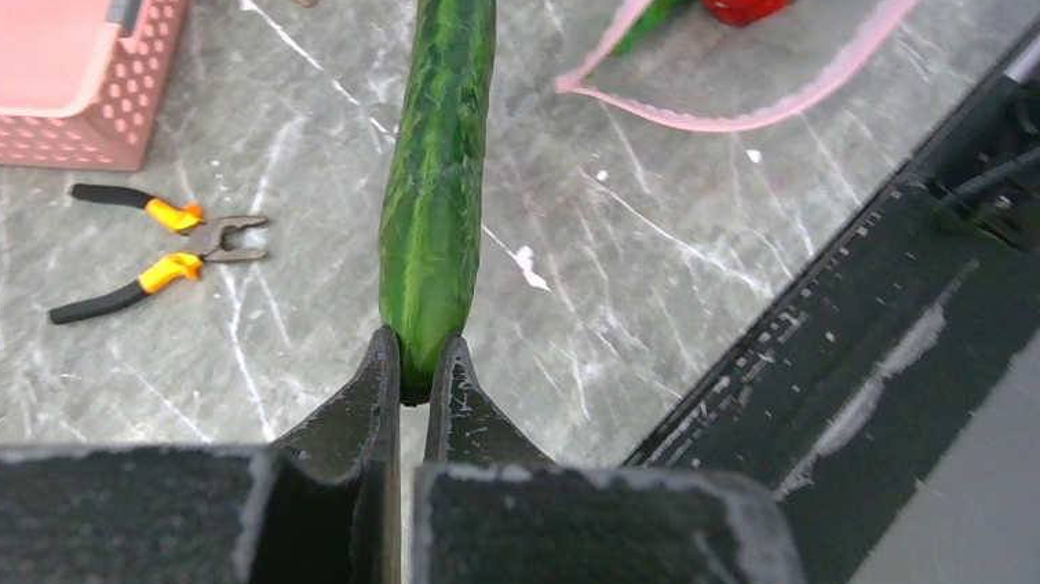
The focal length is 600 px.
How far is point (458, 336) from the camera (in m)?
0.139
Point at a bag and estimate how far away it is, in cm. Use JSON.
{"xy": [750, 24], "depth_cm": 43.8}
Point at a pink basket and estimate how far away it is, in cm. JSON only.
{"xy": [28, 28], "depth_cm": 44.1}
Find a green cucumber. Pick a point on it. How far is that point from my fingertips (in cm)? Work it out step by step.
Where the fingertips would meet: at (430, 346), depth ≈ 14.9 cm
Green cucumber: at (429, 225), depth ≈ 15.3 cm
Forward = object depth - fingertip depth = 15.3 - 14.9 = 0.4 cm
Right of the fingertips ≈ 0.0 cm
Down from the fingertips ≈ -3.1 cm
Total distance = sqrt(forward^2 + right^2 + down^2) = sqrt(0.4^2 + 0.0^2 + (-3.1)^2) = 3.1 cm
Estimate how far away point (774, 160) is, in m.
0.404
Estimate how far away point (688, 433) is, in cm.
34.8
